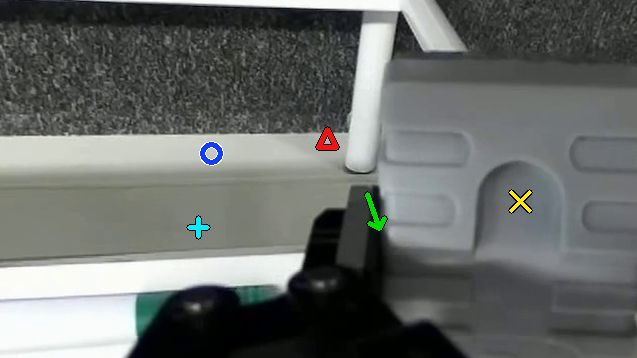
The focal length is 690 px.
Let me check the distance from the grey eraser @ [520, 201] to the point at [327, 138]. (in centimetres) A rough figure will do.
Roughly 84 cm.
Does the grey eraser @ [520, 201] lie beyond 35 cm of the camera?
No
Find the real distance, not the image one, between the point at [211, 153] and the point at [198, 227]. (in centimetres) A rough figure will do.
Roughly 14 cm.
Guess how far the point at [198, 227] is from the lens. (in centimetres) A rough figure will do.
About 85 cm from the camera.
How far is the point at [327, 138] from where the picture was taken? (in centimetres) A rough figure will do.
About 99 cm.
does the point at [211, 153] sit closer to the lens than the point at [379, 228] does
No
